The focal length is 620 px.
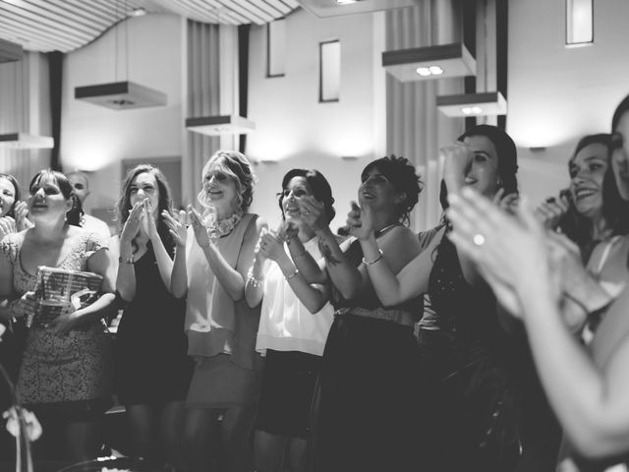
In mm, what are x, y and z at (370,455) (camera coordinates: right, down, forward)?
(184, 728, 2062)

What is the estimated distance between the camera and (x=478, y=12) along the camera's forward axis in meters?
7.26

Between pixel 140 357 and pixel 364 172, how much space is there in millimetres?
1238

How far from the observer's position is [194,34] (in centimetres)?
866

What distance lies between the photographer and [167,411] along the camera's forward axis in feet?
8.75

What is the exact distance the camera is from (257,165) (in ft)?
28.2

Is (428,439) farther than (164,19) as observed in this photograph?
No

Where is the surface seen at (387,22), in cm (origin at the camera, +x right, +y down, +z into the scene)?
(86, -251, 731)

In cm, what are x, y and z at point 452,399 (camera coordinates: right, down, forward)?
(40, 48, 181)

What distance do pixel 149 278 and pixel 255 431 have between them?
815 millimetres

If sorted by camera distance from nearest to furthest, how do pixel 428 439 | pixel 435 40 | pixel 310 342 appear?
pixel 428 439 → pixel 310 342 → pixel 435 40

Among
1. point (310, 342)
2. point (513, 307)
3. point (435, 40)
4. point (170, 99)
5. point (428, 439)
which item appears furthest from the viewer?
point (170, 99)

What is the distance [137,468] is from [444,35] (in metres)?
6.44

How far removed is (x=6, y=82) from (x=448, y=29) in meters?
6.99

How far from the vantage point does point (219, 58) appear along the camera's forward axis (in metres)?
8.66

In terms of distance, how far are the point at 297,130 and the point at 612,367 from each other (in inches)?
308

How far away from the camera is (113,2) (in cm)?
853

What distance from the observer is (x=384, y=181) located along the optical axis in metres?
2.42

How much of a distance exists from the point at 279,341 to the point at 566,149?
5.51 m

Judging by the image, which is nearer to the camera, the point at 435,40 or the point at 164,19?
the point at 435,40

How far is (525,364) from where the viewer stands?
1.69m

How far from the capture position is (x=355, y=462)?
207 cm

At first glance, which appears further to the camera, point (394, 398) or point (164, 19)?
point (164, 19)
